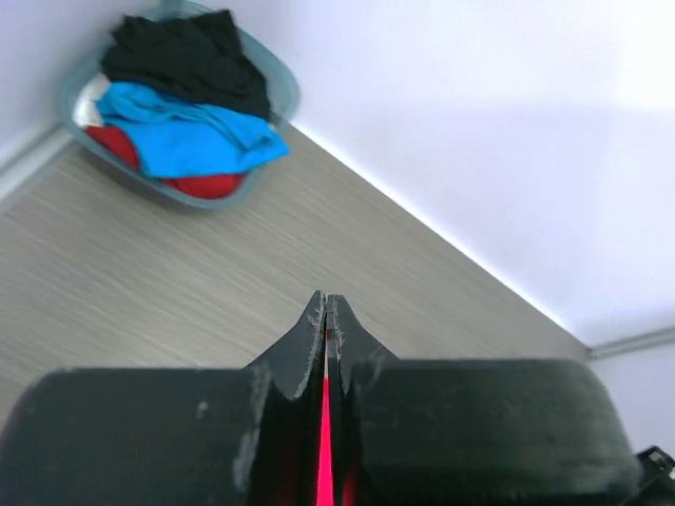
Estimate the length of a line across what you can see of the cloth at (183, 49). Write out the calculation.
Physical span ≈ 21.3 cm
Endpoints: (111, 32), (254, 67)
Span in the image = √((254 − 111)² + (67 − 32)²) = 147 px
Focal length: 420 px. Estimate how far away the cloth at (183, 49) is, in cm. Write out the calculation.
Depth = focal length × physical span ÷ span in the image = 420 × 21.3 ÷ 147 = 60.9 cm
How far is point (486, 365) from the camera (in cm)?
3.5
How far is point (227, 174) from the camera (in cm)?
54.6
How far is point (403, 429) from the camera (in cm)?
3.1
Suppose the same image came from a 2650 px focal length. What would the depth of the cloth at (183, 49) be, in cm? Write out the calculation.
Depth = focal length × physical span ÷ span in the image = 2650 × 21.3 ÷ 147 = 384.0 cm
